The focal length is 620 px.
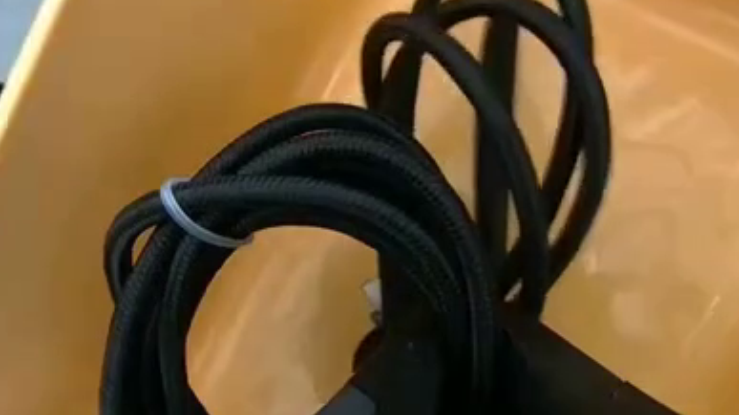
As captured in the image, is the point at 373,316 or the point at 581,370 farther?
the point at 373,316

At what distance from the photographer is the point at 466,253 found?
9.6 cm

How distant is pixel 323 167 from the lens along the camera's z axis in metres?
0.103

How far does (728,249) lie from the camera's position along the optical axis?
14.2 centimetres

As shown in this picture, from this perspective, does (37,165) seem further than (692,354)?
No

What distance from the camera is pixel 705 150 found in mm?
145

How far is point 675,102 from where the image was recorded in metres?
0.147

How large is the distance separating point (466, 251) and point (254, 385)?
92mm

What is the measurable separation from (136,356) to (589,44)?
100 mm

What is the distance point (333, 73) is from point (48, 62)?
0.075 metres

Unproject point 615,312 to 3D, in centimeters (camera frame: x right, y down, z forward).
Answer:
(6.1, 2.6, 14.7)

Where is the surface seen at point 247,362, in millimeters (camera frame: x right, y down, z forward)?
(-32, 41, 165)

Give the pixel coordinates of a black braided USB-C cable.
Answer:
(321, 174)

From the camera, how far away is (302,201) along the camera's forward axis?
0.098 m

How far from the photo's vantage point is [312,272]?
165 mm

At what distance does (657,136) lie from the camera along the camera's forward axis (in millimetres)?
147

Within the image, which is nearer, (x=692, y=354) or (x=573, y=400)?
(x=573, y=400)

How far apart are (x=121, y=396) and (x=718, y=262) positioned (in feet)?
0.433
